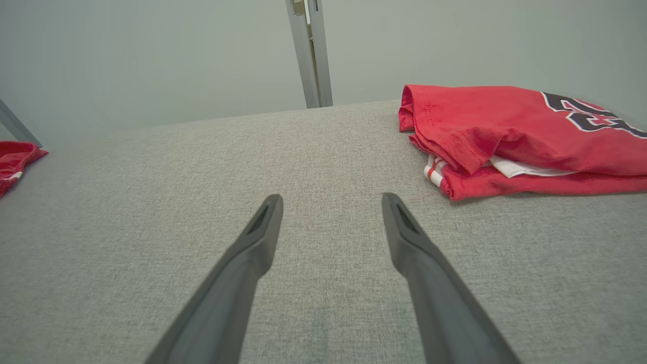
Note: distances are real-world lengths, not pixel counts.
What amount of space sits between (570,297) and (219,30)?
744mm

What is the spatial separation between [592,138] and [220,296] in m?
0.291

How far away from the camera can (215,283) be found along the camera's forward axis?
6.7 cm

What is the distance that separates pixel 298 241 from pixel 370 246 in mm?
53

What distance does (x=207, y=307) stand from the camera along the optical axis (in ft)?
0.198

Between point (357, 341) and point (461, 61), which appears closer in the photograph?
point (357, 341)

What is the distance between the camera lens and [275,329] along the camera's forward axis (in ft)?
0.483

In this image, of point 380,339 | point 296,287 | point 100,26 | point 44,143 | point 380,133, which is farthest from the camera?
point 44,143

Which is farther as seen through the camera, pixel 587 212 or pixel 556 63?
pixel 556 63

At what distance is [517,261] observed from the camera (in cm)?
15.8

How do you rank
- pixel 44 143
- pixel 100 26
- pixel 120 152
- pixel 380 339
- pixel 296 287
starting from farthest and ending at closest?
pixel 44 143 > pixel 100 26 > pixel 120 152 > pixel 296 287 > pixel 380 339

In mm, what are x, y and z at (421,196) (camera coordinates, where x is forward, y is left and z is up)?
(208, -82, -13)

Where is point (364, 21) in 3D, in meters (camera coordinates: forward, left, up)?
(0.573, -0.097, 0.371)

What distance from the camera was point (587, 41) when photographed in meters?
0.560

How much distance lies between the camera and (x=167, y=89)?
69.4cm

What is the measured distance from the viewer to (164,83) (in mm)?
681

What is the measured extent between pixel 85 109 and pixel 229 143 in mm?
755

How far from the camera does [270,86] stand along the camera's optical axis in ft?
2.229

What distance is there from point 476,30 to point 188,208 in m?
0.702

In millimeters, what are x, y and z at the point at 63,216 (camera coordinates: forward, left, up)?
(254, 277, -38)

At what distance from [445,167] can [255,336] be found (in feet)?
0.617

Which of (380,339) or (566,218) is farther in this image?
(566,218)

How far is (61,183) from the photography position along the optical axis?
12.29 inches
